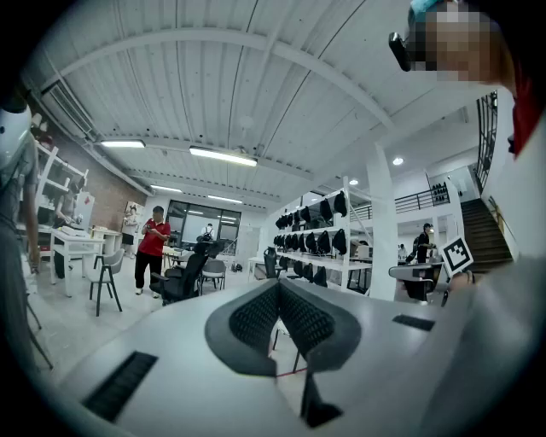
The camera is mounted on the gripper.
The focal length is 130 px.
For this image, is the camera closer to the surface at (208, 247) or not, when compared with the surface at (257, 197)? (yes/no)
yes
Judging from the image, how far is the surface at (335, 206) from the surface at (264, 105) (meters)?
1.59 m
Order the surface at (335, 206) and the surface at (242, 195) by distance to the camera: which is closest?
the surface at (335, 206)
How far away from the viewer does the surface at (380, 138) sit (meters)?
1.32 m
